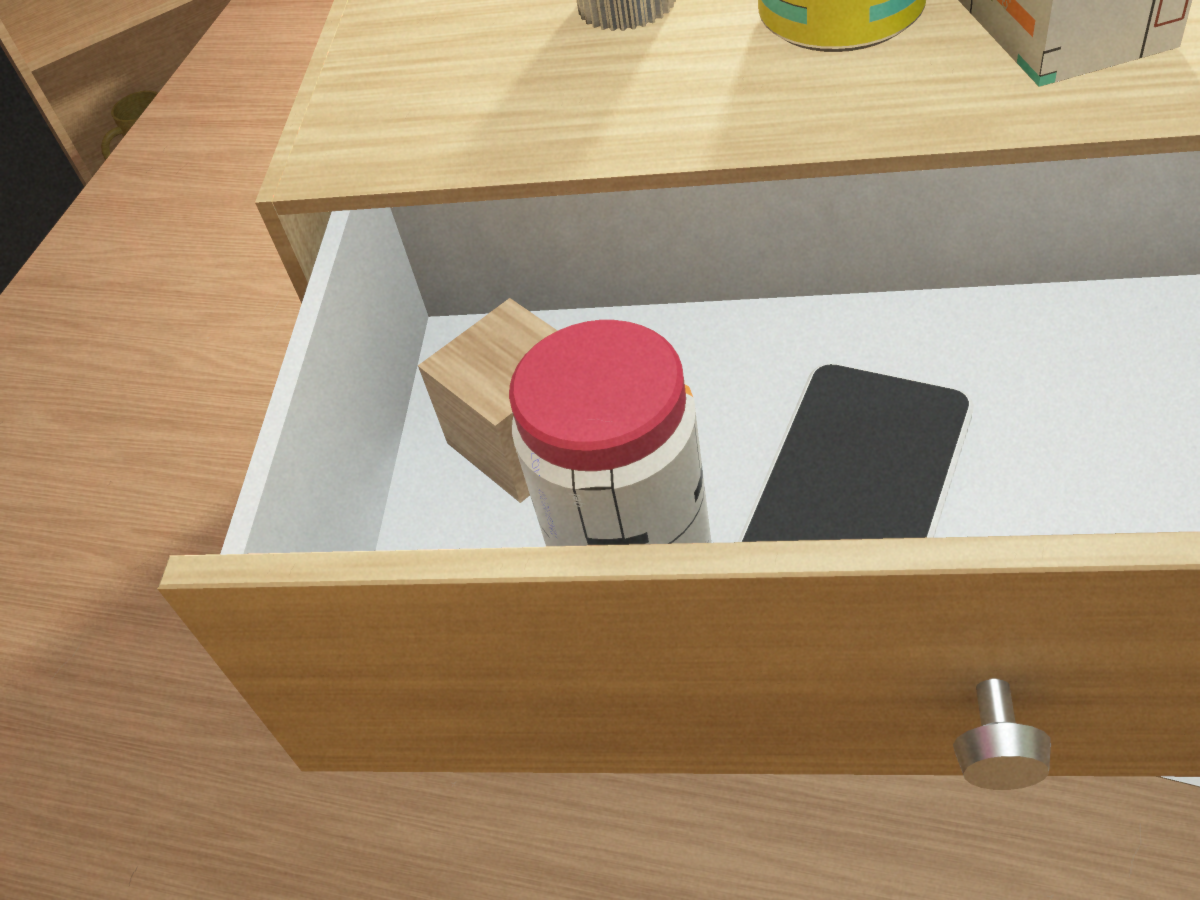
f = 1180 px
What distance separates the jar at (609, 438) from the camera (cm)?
~38.0 cm.
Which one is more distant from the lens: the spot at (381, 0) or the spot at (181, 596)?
The spot at (381, 0).
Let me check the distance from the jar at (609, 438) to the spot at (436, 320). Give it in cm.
~24.3 cm.
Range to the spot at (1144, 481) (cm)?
~47.8 cm.
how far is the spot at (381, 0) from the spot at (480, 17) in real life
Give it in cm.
~5.4 cm.
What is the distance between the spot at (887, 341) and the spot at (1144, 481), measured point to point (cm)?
~12.7 cm.
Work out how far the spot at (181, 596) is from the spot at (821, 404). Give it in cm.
~28.2 cm.
